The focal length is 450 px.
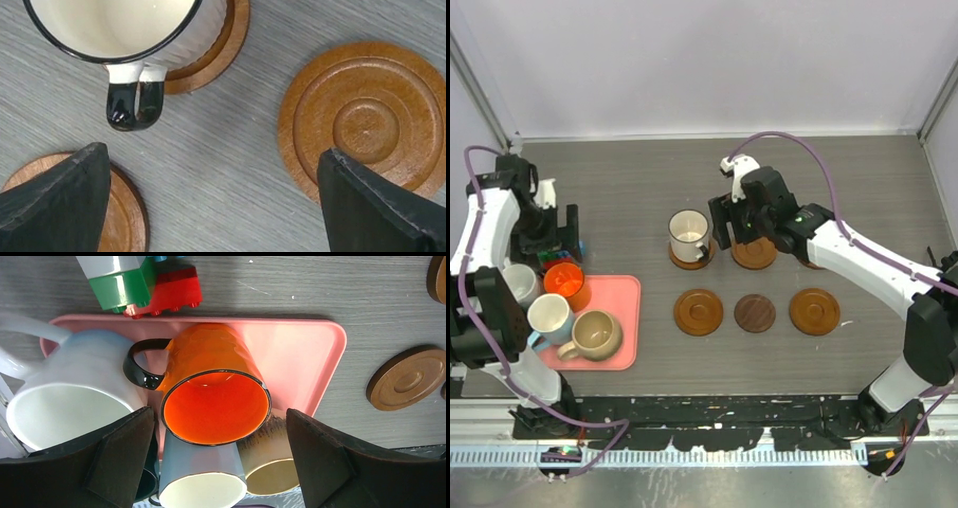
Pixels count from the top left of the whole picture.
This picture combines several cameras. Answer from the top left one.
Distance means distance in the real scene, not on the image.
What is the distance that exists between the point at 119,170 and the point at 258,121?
99 mm

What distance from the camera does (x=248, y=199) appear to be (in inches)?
11.80

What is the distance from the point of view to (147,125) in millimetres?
230

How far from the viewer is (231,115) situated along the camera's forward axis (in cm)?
29.8

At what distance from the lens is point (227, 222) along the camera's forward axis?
0.992 feet

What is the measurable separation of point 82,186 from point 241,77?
18.8 cm

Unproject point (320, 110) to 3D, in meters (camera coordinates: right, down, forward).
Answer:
(0.061, -0.010, 0.282)

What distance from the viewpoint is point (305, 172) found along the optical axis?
28.5 centimetres

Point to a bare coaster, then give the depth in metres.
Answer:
[370, 118], 0.281 metres

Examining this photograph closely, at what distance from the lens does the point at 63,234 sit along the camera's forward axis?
0.107 metres

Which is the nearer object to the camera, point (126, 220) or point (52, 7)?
point (52, 7)

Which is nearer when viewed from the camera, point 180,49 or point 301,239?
point 180,49

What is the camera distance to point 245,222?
0.987 ft

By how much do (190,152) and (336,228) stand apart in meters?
0.184

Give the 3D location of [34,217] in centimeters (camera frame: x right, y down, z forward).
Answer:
(-3.8, 1.8, 9.1)

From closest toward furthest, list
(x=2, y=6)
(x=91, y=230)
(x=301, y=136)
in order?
(x=91, y=230), (x=301, y=136), (x=2, y=6)

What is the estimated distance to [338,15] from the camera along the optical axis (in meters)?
0.287

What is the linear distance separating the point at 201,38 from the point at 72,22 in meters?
0.067
